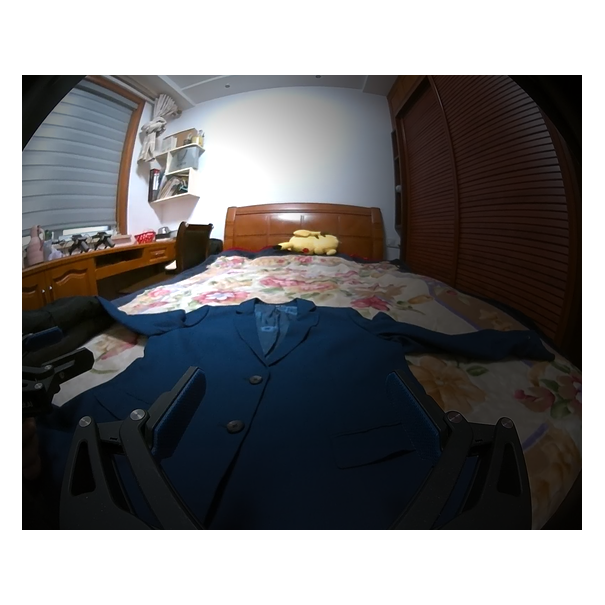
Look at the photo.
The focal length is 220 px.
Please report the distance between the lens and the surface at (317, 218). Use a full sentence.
The depth at the surface at (317, 218) is 1.829 meters.
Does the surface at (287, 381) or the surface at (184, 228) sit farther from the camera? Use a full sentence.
Ranking the surface at (287, 381) and the surface at (184, 228) by depth, the farther comes out as the surface at (184, 228).
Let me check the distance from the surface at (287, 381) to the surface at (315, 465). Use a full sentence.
Measured in 3D, the distance from the surface at (287, 381) to the surface at (315, 465) is 0.142 meters.
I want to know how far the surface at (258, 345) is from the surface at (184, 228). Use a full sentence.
Taking depth into account, the surface at (258, 345) and the surface at (184, 228) are 1.152 meters apart.
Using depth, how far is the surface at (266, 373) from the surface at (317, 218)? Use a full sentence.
Taking depth into account, the surface at (266, 373) and the surface at (317, 218) are 1.758 meters apart.
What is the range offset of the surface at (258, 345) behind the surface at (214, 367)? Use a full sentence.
In this image, the surface at (258, 345) is behind the surface at (214, 367) by roughly 0.086 meters.
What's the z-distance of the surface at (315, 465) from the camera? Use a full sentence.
The camera sees the surface at (315, 465) at a depth of 0.152 meters.
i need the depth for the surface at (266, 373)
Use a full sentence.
In camera coordinates, the surface at (266, 373) has a depth of 0.302 meters.
